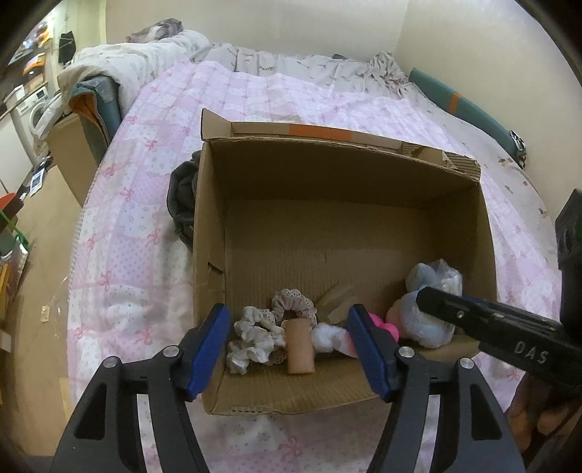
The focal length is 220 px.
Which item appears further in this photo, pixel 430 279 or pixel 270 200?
pixel 270 200

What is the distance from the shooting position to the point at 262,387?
0.145 meters

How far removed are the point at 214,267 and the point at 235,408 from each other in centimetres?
10.4

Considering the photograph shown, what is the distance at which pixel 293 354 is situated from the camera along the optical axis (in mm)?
179

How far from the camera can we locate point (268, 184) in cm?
20.6

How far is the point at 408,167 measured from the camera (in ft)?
0.561

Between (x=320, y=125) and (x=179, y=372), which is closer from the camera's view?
(x=179, y=372)

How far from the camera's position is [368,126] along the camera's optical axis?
20.15 inches

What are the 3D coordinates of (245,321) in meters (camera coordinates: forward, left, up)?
(0.186, 0.037, -0.065)

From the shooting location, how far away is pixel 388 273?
0.798 ft

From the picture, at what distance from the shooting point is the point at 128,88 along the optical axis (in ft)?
0.921

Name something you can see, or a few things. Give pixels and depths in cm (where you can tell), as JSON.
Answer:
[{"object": "box", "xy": [487, 226]}, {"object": "scrunchies", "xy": [254, 335], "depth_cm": 17.8}]

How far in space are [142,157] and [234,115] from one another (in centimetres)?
27.1

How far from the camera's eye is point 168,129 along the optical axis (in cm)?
34.8

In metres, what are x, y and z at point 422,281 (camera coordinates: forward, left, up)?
(0.200, -0.138, -0.035)

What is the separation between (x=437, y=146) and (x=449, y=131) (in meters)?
0.347

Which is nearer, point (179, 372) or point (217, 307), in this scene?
point (179, 372)

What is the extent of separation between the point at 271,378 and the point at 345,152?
0.627ft
